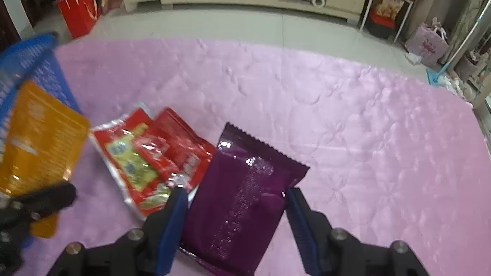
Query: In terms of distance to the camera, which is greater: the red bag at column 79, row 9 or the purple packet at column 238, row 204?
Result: the red bag
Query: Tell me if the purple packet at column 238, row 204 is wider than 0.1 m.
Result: no
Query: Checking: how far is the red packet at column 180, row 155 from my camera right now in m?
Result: 0.222 m
